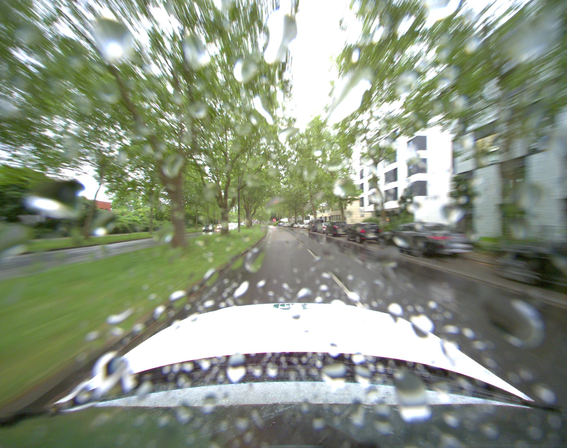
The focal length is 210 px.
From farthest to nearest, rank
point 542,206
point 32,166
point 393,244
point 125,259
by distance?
1. point 32,166
2. point 542,206
3. point 393,244
4. point 125,259

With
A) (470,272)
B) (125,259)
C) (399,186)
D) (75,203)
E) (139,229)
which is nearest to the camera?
(470,272)

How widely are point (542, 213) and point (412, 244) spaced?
47.5 feet

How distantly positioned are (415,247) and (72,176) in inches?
1223

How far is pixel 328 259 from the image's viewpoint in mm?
9009

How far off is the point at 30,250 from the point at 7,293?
13929 mm

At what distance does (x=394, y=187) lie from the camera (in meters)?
34.4

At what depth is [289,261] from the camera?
337 inches

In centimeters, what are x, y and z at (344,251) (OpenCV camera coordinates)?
(292, 147, 1085)

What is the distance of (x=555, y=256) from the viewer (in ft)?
14.1

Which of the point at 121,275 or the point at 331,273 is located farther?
the point at 331,273

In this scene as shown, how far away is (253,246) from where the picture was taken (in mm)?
14212

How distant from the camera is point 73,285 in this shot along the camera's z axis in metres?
4.46

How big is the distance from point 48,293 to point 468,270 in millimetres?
10179

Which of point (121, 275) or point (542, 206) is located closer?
point (121, 275)

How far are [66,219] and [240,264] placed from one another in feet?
112

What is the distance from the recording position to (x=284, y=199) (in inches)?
2300

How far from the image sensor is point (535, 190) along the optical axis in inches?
618

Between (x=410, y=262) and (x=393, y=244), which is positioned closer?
(x=410, y=262)

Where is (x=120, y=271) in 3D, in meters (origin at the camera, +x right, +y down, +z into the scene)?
(-4.38, 1.27, 5.58)

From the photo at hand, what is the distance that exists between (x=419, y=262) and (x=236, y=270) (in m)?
6.51

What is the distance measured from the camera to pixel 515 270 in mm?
5116

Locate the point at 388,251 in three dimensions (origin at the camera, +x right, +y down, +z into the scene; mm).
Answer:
(4937, 1399, 10340)
